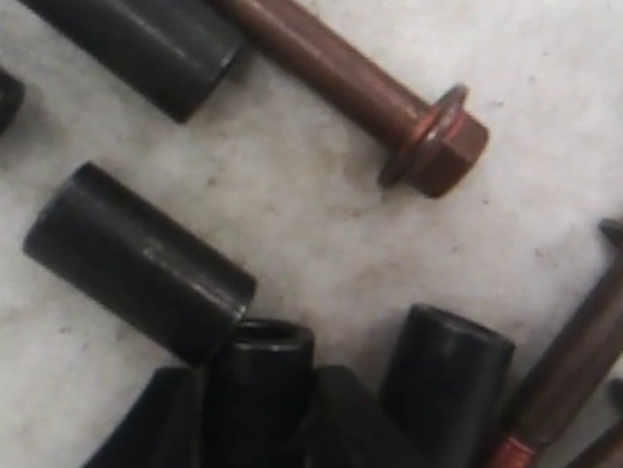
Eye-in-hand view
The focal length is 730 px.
Prompt: Could you estimate how far pixel <596, 300> is from the camera? I need it in centimetres. A rough figure will do.
Response: 12

Prompt: What depth does the camera see pixel <491, 48> at? I need it in centimetres. A rough figure will do.
Response: 13

Prompt: Which is farther from the spot the photo was taken from, pixel <352, 421> or pixel <361, 206>?
Response: pixel <361, 206>

Prompt: Please estimate how far pixel <471, 438> lies from pixel <55, 300>. I need it in centimetres. A rough figure will do.
Response: 7

Prompt: From pixel <596, 300>, how far is pixel <195, 236>? I need it in centimetres. A rough figure will do.
Response: 7

Prompt: Guess how far pixel <195, 236> is from the lens. I need it in centimetres. A rough figure will do.
Response: 11

Prompt: Estimate the real-world distance between pixel <361, 206> and pixel <352, 421>. I need it in centimetres. A rough figure will do.
Response: 4

